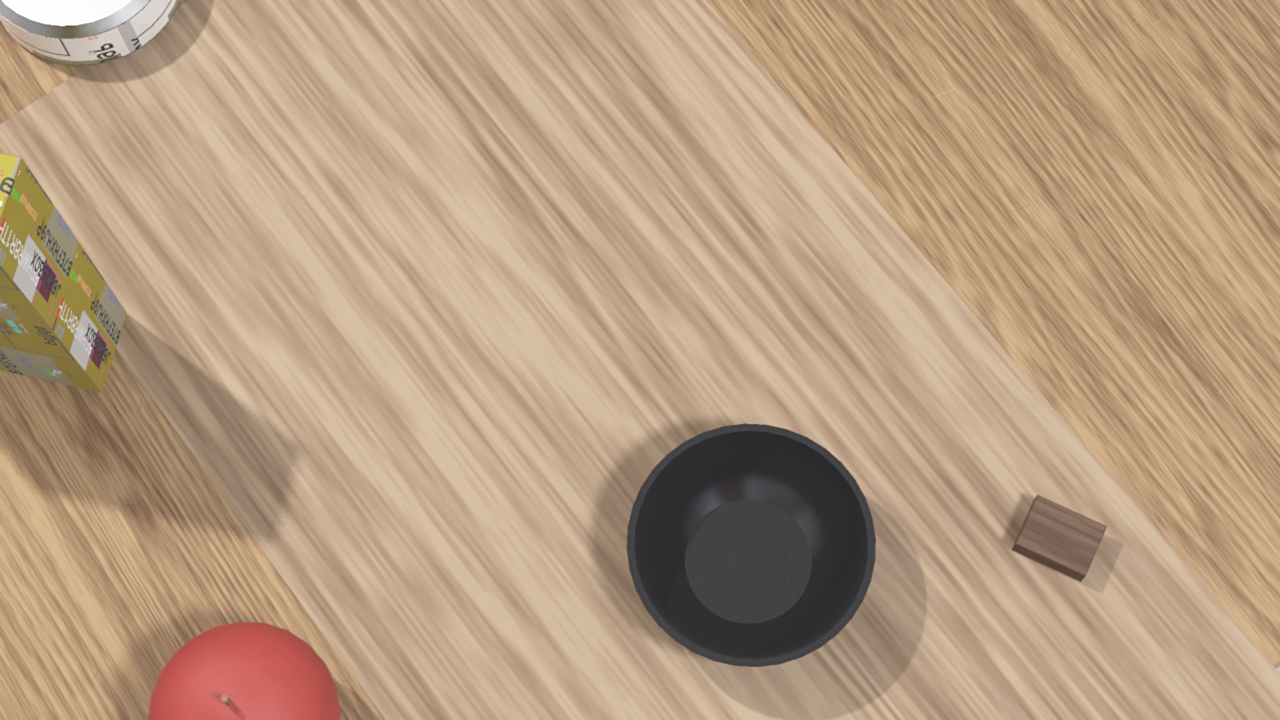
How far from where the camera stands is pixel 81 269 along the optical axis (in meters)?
0.891

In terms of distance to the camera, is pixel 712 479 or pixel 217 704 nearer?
pixel 217 704

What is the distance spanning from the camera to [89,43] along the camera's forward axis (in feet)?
3.194

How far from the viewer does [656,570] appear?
0.911m

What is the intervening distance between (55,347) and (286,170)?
0.453 ft

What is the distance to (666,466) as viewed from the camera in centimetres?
90.4

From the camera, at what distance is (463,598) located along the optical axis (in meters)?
0.923

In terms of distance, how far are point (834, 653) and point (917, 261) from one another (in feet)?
0.565

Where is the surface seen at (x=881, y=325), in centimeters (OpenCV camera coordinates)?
(10.1, -1.4, 95.8)

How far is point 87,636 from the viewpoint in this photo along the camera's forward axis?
921 mm

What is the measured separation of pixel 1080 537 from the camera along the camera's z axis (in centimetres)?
91.7

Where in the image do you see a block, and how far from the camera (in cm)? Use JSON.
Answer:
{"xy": [1059, 538], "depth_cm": 91.7}

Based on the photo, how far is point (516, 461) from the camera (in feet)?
3.087

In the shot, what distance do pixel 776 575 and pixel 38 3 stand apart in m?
0.394

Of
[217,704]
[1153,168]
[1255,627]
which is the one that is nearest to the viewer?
[217,704]

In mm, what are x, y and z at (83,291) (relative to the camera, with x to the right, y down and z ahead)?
(-219, -27, 899)

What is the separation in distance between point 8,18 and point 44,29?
0.017 meters

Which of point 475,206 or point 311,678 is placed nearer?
point 311,678
